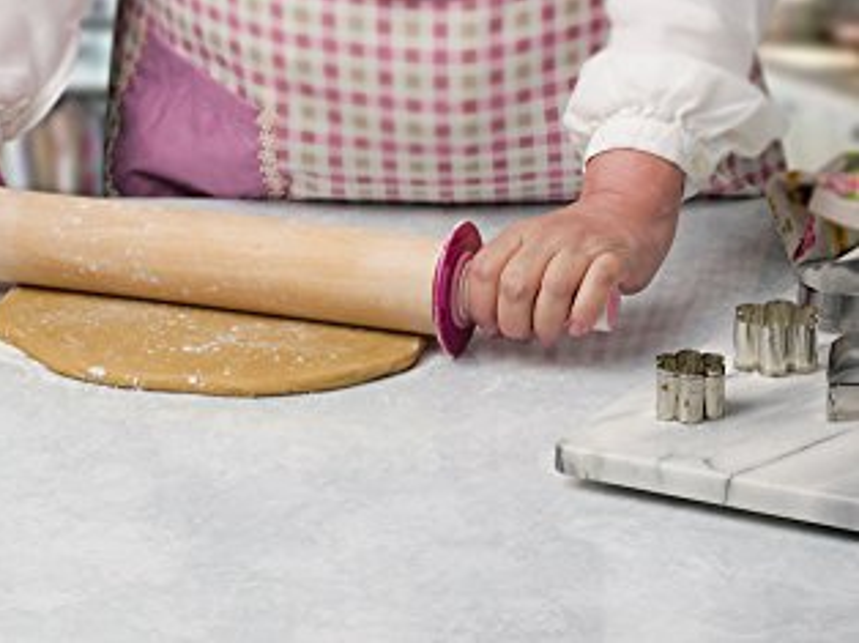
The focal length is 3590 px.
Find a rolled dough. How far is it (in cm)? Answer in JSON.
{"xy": [192, 343], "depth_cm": 195.8}
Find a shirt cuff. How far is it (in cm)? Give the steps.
Pixel: (657, 146)
Opposite edges: (595, 129), (715, 165)
Size in the image = √((715 - 595)² + (165 - 129)²) = 125 px
True size ≈ 7.3 cm
Depth = focal length · true size / size in the image = 3590 · 7.3 / 125 = 209.7 cm
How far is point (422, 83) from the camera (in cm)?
232.0
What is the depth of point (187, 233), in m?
2.009
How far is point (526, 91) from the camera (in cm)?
231.3
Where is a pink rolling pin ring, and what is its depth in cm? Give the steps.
Pixel: (450, 288)
Opposite edges: (450, 354), (460, 222)
Size in the image = √((460 - 450)² + (354 - 222)²) = 132 px
True size ≈ 7.2 cm
Depth = focal length · true size / size in the image = 3590 · 7.2 / 132 = 195.8 cm
